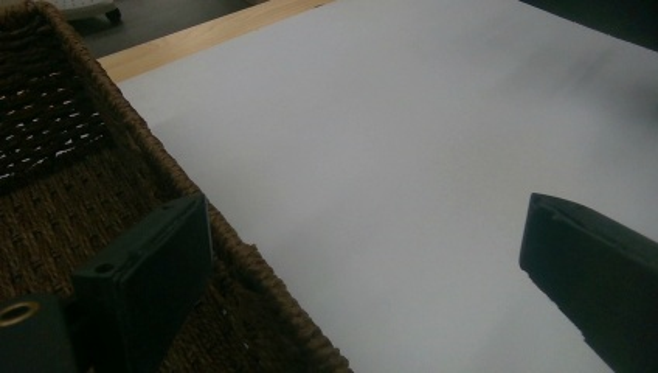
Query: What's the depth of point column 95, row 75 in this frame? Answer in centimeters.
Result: 18 cm
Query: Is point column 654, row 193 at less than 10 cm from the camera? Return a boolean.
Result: false
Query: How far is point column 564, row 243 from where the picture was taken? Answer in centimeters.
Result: 7 cm
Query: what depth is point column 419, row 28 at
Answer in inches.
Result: 19 in
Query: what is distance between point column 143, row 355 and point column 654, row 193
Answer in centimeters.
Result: 41 cm
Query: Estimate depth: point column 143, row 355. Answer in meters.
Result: 0.06 m
